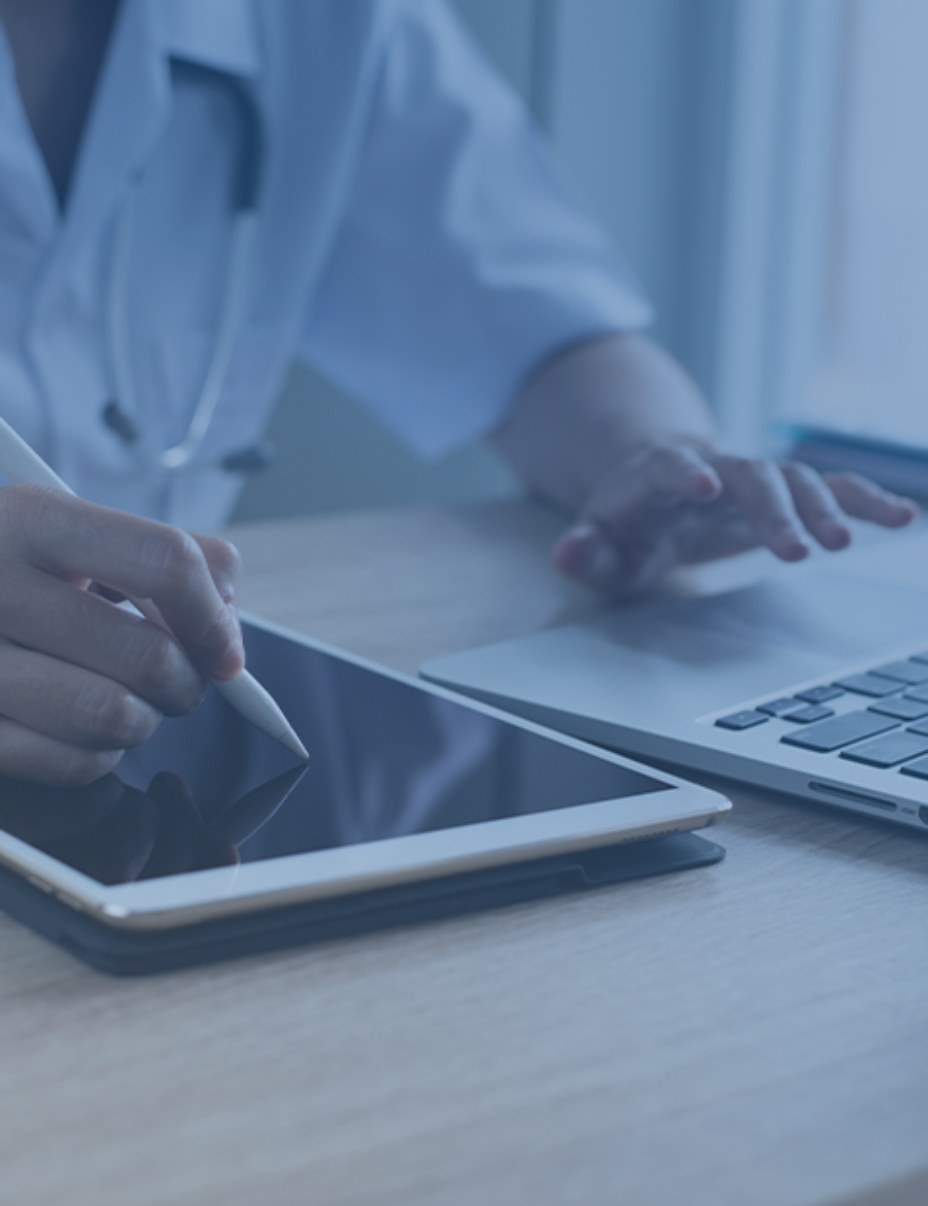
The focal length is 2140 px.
measured depth of the stethoscope (m)	1.42
